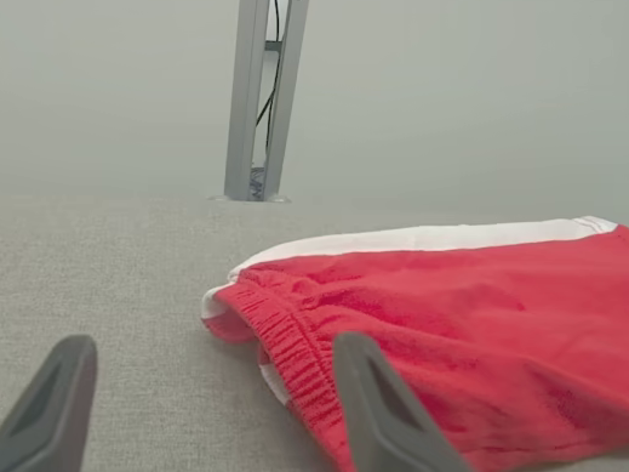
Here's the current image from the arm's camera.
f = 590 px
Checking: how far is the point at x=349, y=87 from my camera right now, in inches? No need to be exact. Around 29 inches.
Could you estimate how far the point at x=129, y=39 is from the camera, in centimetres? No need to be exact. It's 65 centimetres away.
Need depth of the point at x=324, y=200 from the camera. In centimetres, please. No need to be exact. 79 centimetres or so.
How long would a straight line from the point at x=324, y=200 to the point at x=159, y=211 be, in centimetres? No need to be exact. About 40 centimetres.
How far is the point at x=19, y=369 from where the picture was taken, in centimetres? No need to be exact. The depth is 23 centimetres.
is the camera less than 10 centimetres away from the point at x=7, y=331 No
